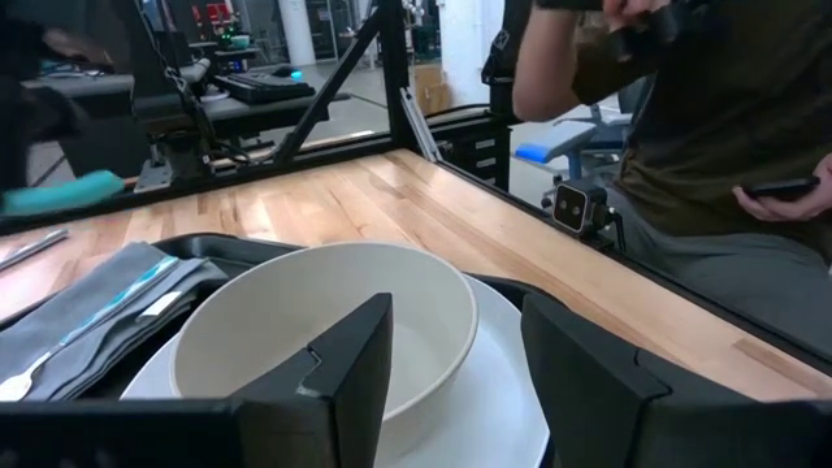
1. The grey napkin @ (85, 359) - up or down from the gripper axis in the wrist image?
down
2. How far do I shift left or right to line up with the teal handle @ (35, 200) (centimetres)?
left 22.9 cm
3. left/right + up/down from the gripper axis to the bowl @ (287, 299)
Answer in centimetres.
left 11.0 cm, down 9.7 cm
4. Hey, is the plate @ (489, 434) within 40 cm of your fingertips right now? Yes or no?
yes
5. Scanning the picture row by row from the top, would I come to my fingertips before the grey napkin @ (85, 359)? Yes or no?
yes
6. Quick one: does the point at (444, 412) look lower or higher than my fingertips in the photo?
lower
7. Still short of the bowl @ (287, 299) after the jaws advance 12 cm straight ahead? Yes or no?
yes
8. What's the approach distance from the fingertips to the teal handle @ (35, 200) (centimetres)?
13.3 cm
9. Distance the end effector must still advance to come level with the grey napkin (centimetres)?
16.8 cm
